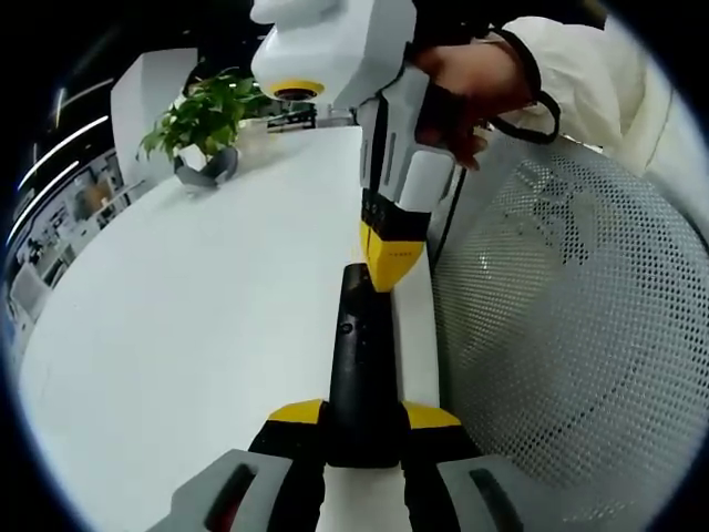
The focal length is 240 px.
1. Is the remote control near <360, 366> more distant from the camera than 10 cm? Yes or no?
yes
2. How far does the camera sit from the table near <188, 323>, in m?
0.165 m
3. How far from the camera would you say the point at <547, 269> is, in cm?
11.7 cm
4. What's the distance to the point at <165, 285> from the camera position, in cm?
20.0 cm
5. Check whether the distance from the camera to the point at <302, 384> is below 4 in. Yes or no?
no
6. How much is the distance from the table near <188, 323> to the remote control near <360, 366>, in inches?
6.3 in
